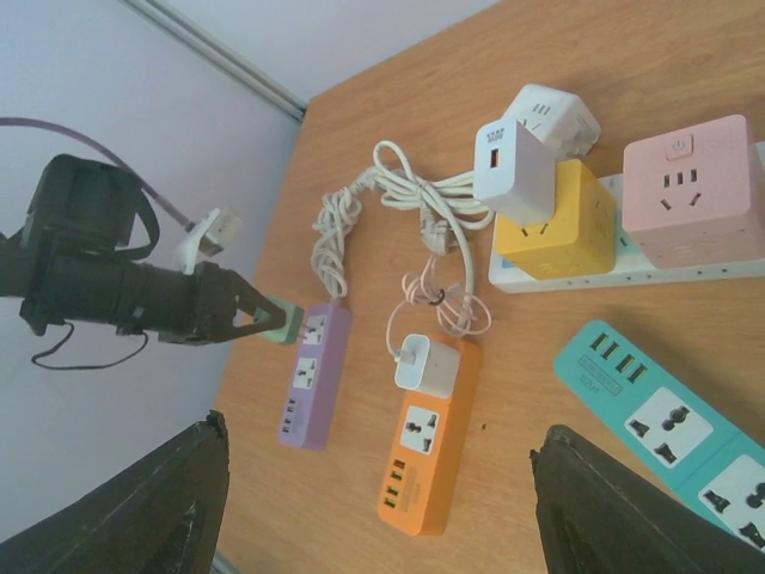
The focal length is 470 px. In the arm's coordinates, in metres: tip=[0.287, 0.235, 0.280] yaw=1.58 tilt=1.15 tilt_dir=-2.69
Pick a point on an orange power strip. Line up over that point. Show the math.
Orange power strip: at (426, 453)
Spot straight below the gripper: (708, 514)
Offset right in the picture ≈ -0.177 m
Offset up in the picture ≈ 0.050 m
Picture right, in the arm's axes = (cos(yaw), sin(yaw)) = (cos(1.58), sin(1.58)) = (-0.009, 1.000)
Picture up, in the arm's axes = (-sin(yaw), cos(yaw)) = (-1.000, -0.009)
Move = offset right * picture right + offset up * picture up = -0.177 * (-0.009, 1.000) + 0.050 * (-1.000, -0.009) = (-0.048, -0.177) m
Target = tip + move = (0.287, 0.235) + (-0.048, -0.177) = (0.239, 0.058) m
Length of the move = sqrt((-0.048)^2 + (-0.177)^2) = 0.183 m
Lined up before moving (within 0.02 m)? 0.183 >= 0.02, so no
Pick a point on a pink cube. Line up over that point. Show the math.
Pink cube: at (695, 179)
Spot straight below the gripper: (708, 514)
Offset right in the picture ≈ 0.059 m (measured in the arm's xy plane; from this camera angle, the point appears left of the landing spot)
Offset up in the picture ≈ 0.152 m
Picture right, in the arm's axes = (cos(yaw), sin(yaw)) = (cos(1.58), sin(1.58)) = (-0.009, 1.000)
Picture up, in the arm's axes = (-sin(yaw), cos(yaw)) = (-1.000, -0.009)
Move = offset right * picture right + offset up * picture up = 0.059 * (-0.009, 1.000) + 0.152 * (-1.000, -0.009) = (-0.153, 0.058) m
Target = tip + move = (0.287, 0.235) + (-0.153, 0.058) = (0.134, 0.293) m
Length of the move = sqrt((-0.153)^2 + 0.058^2) = 0.164 m
Lined up before moving (within 0.02 m)? 0.164 >= 0.02, so no
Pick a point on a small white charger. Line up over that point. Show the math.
Small white charger: at (428, 364)
Spot straight below the gripper: (708, 514)
Offset right in the picture ≈ -0.140 m
Offset up in the picture ≈ 0.105 m
Picture right, in the arm's axes = (cos(yaw), sin(yaw)) = (cos(1.58), sin(1.58)) = (-0.009, 1.000)
Picture up, in the arm's axes = (-sin(yaw), cos(yaw)) = (-1.000, -0.009)
Move = offset right * picture right + offset up * picture up = -0.140 * (-0.009, 1.000) + 0.105 * (-1.000, -0.009) = (-0.104, -0.141) m
Target = tip + move = (0.287, 0.235) + (-0.104, -0.141) = (0.183, 0.094) m
Length of the move = sqrt((-0.104)^2 + (-0.141)^2) = 0.175 m
Lined up before moving (within 0.02 m)? 0.175 >= 0.02, so no
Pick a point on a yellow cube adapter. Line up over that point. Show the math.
Yellow cube adapter: at (569, 245)
Spot straight below the gripper: (708, 514)
Offset right in the picture ≈ -0.013 m
Offset up in the picture ≈ 0.145 m
Picture right, in the arm's axes = (cos(yaw), sin(yaw)) = (cos(1.58), sin(1.58)) = (-0.009, 1.000)
Picture up, in the arm's axes = (-sin(yaw), cos(yaw)) = (-1.000, -0.009)
Move = offset right * picture right + offset up * picture up = -0.013 * (-0.009, 1.000) + 0.145 * (-1.000, -0.009) = (-0.145, -0.014) m
Target = tip + move = (0.287, 0.235) + (-0.145, -0.014) = (0.142, 0.221) m
Length of the move = sqrt((-0.145)^2 + (-0.014)^2) = 0.146 m
Lined up before moving (within 0.02 m)? 0.146 >= 0.02, so no
